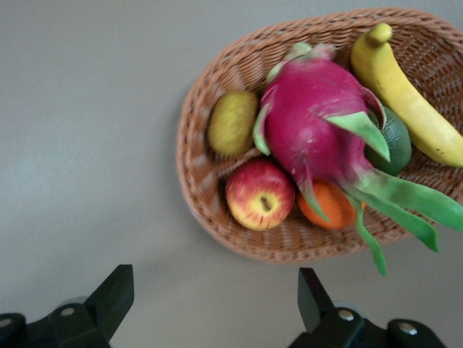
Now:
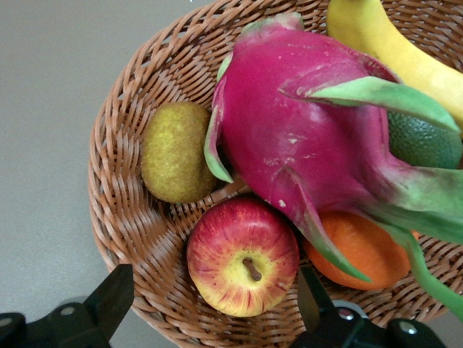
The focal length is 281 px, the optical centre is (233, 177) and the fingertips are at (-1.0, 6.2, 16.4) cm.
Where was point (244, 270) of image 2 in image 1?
[261, 204]
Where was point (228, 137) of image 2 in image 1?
[271, 126]
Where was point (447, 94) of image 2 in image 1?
[416, 118]
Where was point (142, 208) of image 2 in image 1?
[203, 153]
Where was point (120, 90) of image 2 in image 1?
[206, 75]
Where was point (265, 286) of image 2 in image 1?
[271, 216]
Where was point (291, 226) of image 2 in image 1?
[294, 184]
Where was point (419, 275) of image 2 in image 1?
[359, 229]
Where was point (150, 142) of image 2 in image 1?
[219, 116]
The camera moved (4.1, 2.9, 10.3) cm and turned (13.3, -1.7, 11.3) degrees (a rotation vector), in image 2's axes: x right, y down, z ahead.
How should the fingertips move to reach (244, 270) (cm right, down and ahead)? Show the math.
In image 1: (261, 204)
Lens distortion: small
Without the rotation = (261, 204) rotated by (-13.3, 1.7, -11.3) degrees = (283, 265)
Disparity in x = 283 - 244 = 39 px
Pixels from centre = 283 - 233 = 50 px
Depth = (focal length * move right - pixels from centre * move ahead) / disparity = (281 * 4.1 - 50 * 10.3) / 39 = (1152.1 - 515) / 39 = 637.1 / 39 = 16.3 cm
Right of the camera = (x - centre x) * depth / focal length = (244 - 233) * 16.3 / 281 = 0.6 cm
Down from the camera = (y - centre y) * depth / focal length = (270 - 177) * 16.3 / 281 = 5.4 cm
From the fingertips = (right, down, depth) - fingertips = (0.6, 5.4, 16.3) - (-1.0, 6.2, 16.4) = (1.6, -0.8, -0.1) cm
Is that point where the fingertips would close? yes
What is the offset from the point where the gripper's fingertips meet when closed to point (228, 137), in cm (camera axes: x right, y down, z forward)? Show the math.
In image 1: (271, 126)
Lens distortion: small
Without the rotation = (271, 126) rotated by (-13.3, 1.7, -11.3) degrees = (275, 184)
Disparity in x = 275 - 228 = 47 px
Pixels from centre = 275 - 233 = 42 px
Depth = (focal length * move right - pixels from centre * move ahead) / disparity = (281 * 4.1 - 42 * 10.3) / 47 = (1152.1 - 432.6) / 47 = 719.5 / 47 = 15.3 cm
Right of the camera = (x - centre x) * depth / focal length = (228 - 233) * 15.3 / 281 = -0.3 cm
Down from the camera = (y - centre y) * depth / focal length = (137 - 177) * 15.3 / 281 = -2.2 cm
From the fingertips = (right, down, depth) - fingertips = (-0.3, -2.2, 15.3) - (-1.0, 6.2, 16.4) = (0.7, -8.4, -1.1) cm
Is that point where the fingertips would close? no
